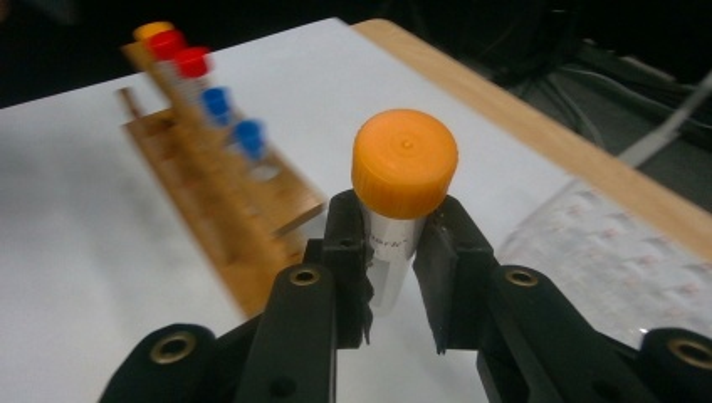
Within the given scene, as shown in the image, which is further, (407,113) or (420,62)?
(420,62)

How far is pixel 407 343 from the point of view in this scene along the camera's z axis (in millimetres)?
250

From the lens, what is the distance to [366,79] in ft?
1.486

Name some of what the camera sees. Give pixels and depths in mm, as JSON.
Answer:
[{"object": "orange-capped tube", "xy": [400, 188], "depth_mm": 59}]

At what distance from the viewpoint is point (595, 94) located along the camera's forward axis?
1.613 m

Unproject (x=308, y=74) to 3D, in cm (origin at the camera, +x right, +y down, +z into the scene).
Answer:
(-5.8, -15.6, 45.2)

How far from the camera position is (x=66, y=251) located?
277 mm

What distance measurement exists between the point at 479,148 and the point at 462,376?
232mm

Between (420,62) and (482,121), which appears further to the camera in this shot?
(420,62)

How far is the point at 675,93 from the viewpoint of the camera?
1634 mm

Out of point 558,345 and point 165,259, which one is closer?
point 558,345

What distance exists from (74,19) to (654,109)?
6.595ft

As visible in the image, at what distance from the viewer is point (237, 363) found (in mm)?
65

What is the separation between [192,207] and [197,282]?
2.51 inches

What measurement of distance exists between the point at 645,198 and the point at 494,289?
418 mm

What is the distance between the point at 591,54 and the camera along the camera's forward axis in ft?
5.997

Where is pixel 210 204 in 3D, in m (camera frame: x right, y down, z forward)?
(-0.118, 0.003, 0.298)

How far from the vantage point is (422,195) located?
6.1cm
